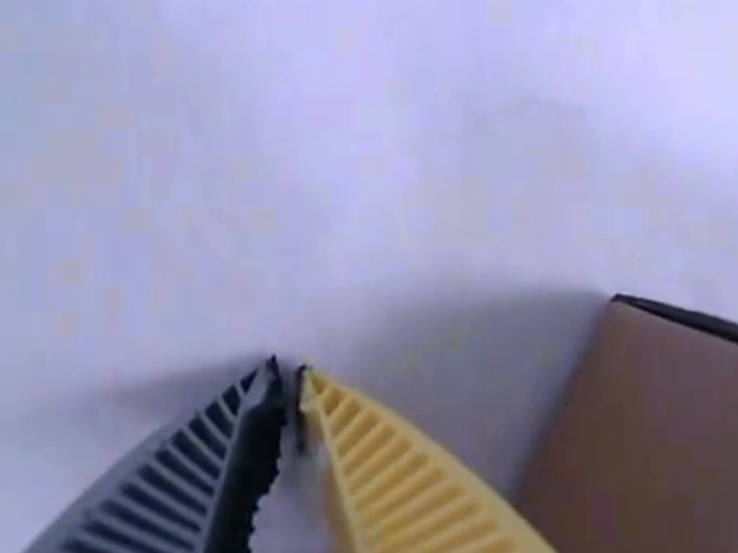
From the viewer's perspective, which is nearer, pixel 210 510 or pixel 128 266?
pixel 210 510

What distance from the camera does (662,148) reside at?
152 millimetres

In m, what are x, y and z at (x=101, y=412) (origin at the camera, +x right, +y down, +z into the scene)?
(-0.052, 0.027, 0.142)

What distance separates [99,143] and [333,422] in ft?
0.222

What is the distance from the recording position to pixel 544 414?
15.8 centimetres

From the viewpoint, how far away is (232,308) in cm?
14.3

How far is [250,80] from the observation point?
13.7cm

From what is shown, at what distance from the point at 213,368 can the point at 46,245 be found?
0.039 m

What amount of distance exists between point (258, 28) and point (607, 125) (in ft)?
0.235

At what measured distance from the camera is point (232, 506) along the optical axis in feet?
0.332

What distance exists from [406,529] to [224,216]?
0.070 m

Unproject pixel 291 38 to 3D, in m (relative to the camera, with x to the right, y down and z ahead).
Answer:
(-0.015, -0.045, 0.137)

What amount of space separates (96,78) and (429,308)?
78mm

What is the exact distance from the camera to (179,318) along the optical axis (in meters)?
0.142

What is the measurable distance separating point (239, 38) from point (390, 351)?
68 mm

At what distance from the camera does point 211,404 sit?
11.6cm

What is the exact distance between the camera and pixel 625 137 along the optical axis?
0.493 ft

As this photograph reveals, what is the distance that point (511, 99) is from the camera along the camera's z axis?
146mm

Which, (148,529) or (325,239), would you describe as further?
(325,239)

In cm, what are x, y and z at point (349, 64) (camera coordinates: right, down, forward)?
(-0.4, -4.1, 13.9)

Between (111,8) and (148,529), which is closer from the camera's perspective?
(148,529)
